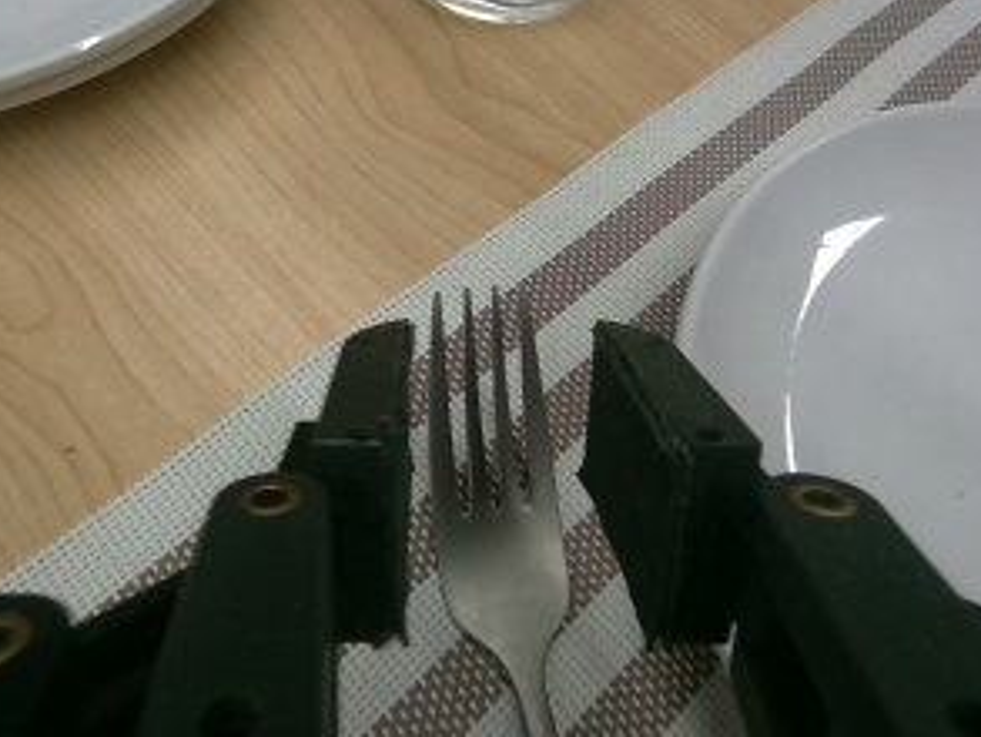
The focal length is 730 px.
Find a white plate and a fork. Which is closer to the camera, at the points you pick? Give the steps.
White plate: pixel (919, 326), depth ~ 16.1 cm
Fork: pixel (497, 510), depth ~ 12.9 cm
Comparison: 12.9 < 16.1
Answer: fork
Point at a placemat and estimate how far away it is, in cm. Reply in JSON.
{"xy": [935, 31], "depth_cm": 22.1}
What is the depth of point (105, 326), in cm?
14.9
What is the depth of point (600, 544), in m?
0.13
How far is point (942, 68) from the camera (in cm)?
21.3
